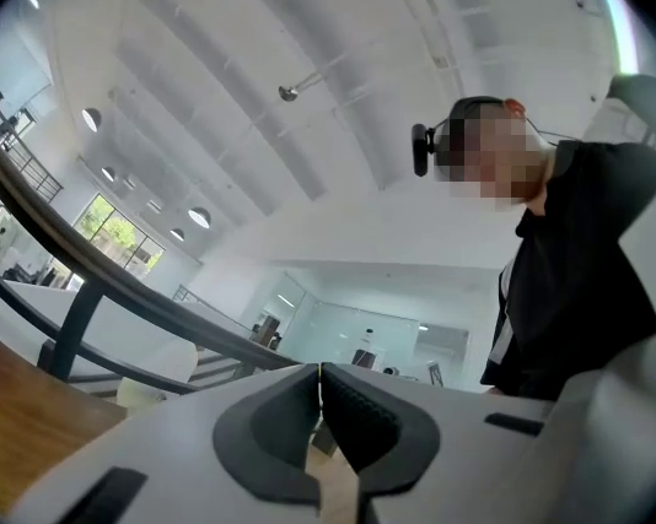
Which one is closer to the lens, the point at (220, 196) or the point at (275, 417), in this image?
Answer:
The point at (275, 417)
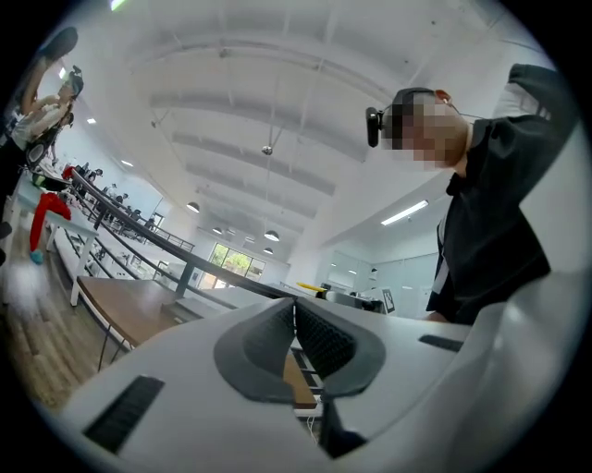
Which one is closer to the lens, the point at (416, 260) or the point at (395, 171), in this image?
Answer:
The point at (395, 171)
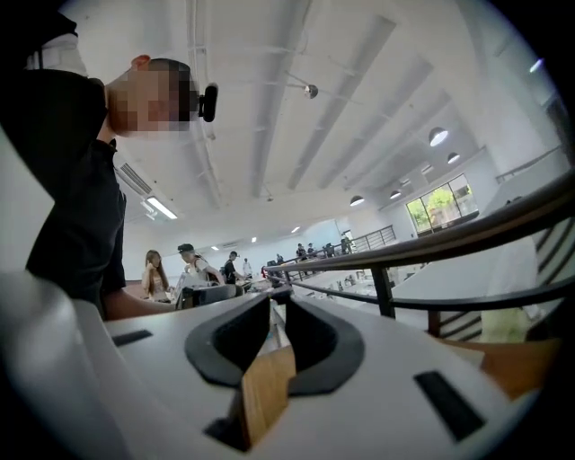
Which one is closer to the lens, the point at (282, 108) or the point at (207, 234), in this image?
Answer:
The point at (282, 108)
